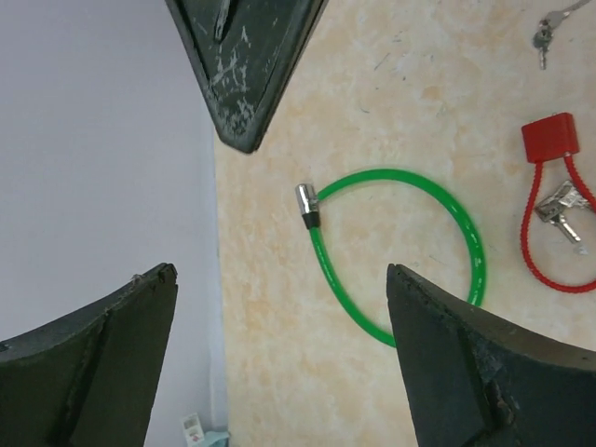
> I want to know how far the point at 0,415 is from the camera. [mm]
Roughly 55 millimetres from the viewpoint.
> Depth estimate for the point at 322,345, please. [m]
0.522 metres, roughly.
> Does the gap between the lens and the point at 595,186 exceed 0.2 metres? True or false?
True
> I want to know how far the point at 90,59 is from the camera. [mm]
621 millimetres or so.
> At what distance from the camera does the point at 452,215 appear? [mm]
I'd say 395 millimetres.
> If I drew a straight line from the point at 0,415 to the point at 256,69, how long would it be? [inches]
My estimate is 4.2 inches.
